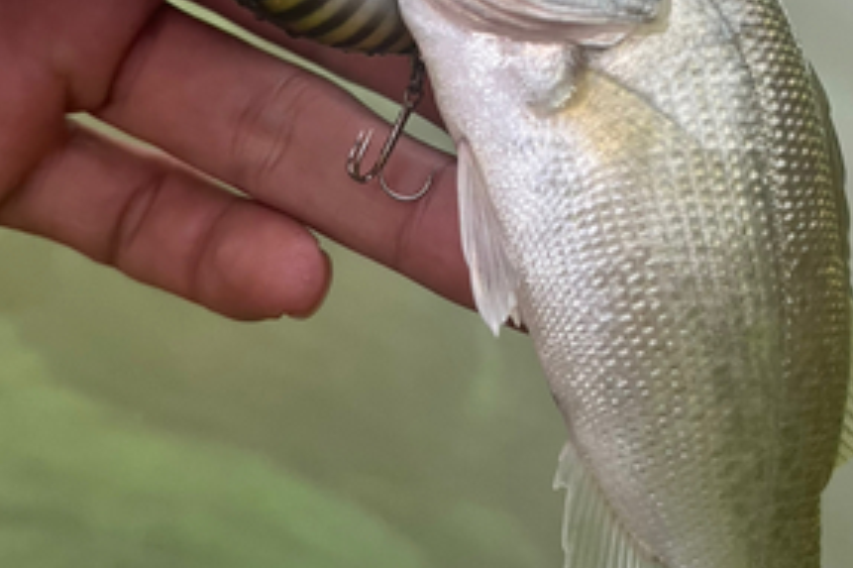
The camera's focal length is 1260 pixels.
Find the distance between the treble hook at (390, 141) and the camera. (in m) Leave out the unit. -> 0.214
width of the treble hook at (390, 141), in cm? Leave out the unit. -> 1.3
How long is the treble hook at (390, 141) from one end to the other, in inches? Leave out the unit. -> 0.9
